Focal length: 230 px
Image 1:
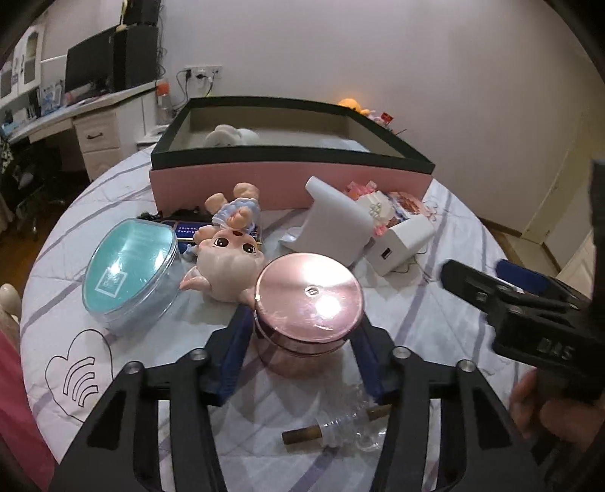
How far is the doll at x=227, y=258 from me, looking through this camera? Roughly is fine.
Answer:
12cm
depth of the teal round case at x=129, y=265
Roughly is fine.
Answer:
10cm
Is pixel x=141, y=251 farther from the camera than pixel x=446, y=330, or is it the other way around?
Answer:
pixel x=446, y=330
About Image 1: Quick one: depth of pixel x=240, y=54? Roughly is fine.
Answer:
94cm
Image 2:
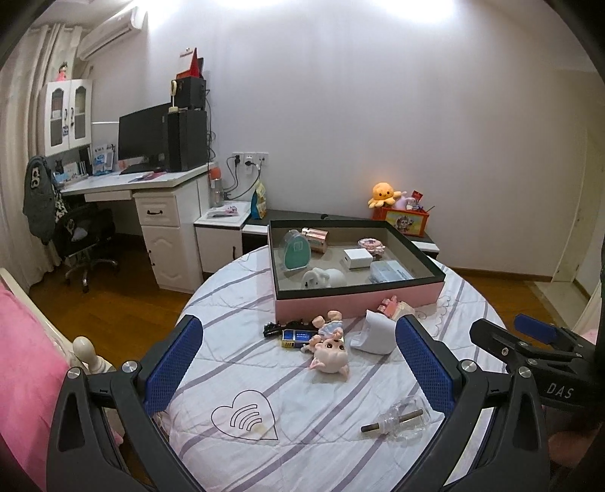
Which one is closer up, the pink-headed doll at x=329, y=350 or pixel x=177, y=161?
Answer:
the pink-headed doll at x=329, y=350
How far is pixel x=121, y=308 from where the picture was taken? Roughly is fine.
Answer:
114cm
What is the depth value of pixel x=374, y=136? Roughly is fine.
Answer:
129cm
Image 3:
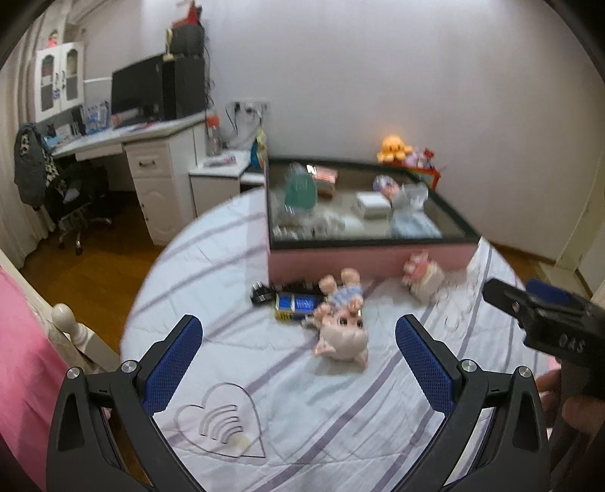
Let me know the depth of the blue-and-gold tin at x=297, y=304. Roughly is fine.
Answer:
21cm
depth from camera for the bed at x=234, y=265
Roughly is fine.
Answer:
25cm
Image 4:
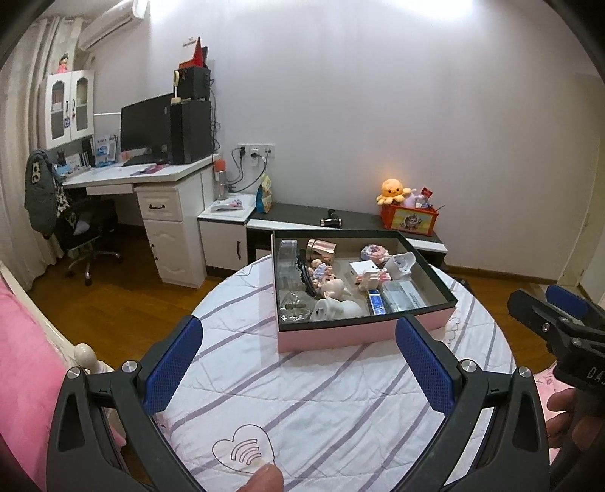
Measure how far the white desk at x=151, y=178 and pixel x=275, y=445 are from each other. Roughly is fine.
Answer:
121cm
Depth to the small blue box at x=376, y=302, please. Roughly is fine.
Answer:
35cm
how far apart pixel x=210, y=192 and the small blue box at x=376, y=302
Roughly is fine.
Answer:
129cm
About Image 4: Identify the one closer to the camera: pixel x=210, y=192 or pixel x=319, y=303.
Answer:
pixel x=319, y=303
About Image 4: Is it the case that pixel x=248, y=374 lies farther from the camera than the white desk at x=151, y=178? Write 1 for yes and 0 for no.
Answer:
0
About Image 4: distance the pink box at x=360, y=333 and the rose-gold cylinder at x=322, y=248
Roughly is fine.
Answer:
19cm
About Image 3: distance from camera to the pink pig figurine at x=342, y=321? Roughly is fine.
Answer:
18cm
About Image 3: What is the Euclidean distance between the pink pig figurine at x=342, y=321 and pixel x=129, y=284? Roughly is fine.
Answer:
129cm
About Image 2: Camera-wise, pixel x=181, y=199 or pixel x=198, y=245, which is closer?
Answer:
pixel x=181, y=199
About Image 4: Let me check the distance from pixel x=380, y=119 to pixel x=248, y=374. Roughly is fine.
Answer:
143cm
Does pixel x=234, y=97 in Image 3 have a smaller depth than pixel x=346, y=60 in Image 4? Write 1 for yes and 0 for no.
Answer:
0
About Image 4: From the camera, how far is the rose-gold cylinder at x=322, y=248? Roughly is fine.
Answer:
43cm
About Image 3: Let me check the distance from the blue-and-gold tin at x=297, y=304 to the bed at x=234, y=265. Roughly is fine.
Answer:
9cm
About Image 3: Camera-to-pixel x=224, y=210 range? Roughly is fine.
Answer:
34cm
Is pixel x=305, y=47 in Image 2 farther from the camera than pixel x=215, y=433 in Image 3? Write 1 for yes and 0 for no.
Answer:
1
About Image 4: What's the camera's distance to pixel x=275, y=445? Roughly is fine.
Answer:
18cm
